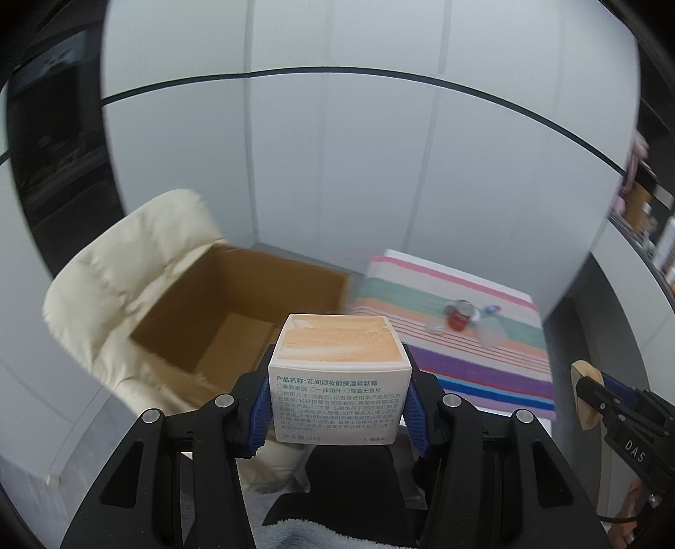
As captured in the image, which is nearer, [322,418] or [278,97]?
[322,418]

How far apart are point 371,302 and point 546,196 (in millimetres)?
876

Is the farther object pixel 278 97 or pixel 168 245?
pixel 278 97

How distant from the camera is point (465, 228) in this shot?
102.1 centimetres

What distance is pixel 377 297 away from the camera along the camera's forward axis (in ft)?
2.170

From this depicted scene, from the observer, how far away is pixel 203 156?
930 millimetres

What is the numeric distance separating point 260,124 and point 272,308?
1.010m

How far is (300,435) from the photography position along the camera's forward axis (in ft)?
0.309

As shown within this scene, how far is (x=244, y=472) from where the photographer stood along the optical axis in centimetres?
29.4

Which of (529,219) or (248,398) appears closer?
(248,398)

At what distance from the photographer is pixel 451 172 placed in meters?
0.896

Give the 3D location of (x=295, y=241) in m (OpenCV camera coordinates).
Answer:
(-0.233, -0.256, 1.459)

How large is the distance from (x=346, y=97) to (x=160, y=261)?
0.911 meters

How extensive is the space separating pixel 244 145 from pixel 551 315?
6.909 feet

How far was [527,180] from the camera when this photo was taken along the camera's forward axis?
76.3 centimetres

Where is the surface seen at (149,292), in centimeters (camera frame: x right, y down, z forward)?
(-44.0, 1.4, 50.0)

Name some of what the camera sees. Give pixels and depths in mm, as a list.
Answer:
- open cardboard box (236, 308): 604 mm
- cream cushioned chair (113, 278): 403 mm

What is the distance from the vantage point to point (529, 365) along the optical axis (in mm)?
515
